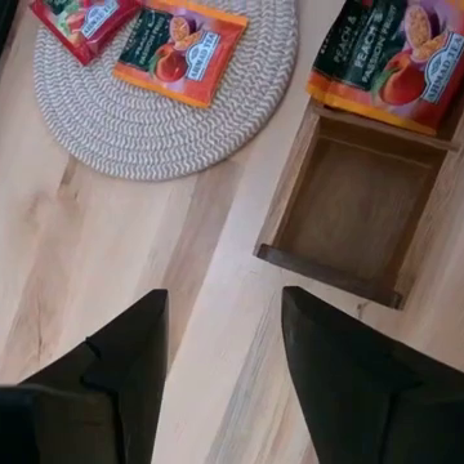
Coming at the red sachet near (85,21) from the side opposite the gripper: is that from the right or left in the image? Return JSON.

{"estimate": "left"}

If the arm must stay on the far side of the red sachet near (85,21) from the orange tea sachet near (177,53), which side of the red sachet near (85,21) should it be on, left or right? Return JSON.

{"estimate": "left"}

